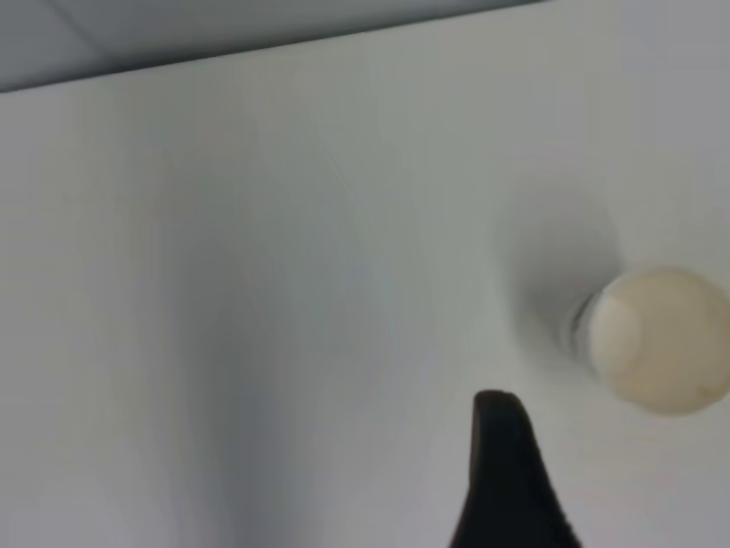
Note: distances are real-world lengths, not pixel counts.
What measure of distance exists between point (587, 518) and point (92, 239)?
41.6cm

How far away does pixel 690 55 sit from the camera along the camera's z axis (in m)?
0.536

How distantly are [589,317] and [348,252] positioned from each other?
0.597 ft

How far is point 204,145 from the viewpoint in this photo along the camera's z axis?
0.526 m

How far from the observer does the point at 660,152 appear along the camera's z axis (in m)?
0.530

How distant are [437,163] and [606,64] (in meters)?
0.149

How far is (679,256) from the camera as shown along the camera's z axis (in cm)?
52.4

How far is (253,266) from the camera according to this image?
20.51 inches

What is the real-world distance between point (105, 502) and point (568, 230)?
39.4 centimetres

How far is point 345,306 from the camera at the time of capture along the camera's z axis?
520 millimetres

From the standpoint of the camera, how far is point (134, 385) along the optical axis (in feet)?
1.691

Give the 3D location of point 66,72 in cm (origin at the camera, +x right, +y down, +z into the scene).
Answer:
(-24.4, -16.7, 56.2)

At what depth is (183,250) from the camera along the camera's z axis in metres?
0.521

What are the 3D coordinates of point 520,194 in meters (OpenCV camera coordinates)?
(0.111, -0.066, 0.526)

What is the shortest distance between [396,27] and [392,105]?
61mm

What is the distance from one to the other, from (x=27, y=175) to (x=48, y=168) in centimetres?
1.6

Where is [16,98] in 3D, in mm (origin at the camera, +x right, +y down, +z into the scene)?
(-266, -137, 528)

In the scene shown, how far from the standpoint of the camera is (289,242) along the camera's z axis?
1.713 feet
